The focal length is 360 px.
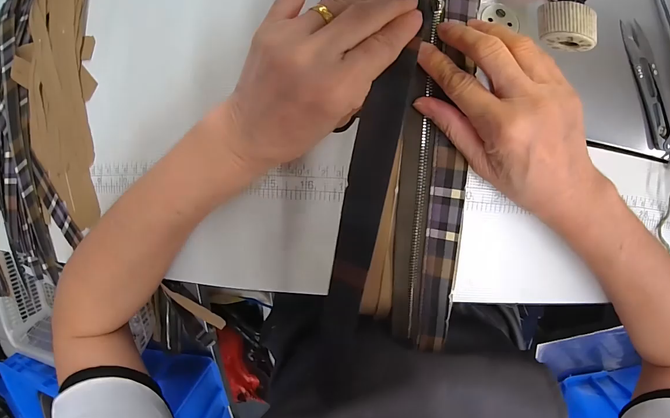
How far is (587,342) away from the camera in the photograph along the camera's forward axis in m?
0.51

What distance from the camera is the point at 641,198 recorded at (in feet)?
0.66

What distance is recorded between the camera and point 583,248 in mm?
180

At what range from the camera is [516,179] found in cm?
17.5

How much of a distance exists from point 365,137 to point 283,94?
4.8cm

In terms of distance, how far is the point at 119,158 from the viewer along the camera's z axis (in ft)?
0.80

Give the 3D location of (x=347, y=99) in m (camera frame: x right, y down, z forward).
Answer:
(0.004, -0.048, 0.153)

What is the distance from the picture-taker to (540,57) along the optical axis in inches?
6.50

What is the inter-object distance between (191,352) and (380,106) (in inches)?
22.38

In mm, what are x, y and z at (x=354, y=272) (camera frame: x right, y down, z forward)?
(10, 35, 198)

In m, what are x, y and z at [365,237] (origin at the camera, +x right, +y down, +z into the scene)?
(0.016, 0.015, 0.190)

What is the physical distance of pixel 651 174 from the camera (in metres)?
0.20

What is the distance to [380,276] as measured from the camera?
9.27 inches

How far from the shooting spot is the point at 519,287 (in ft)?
0.76
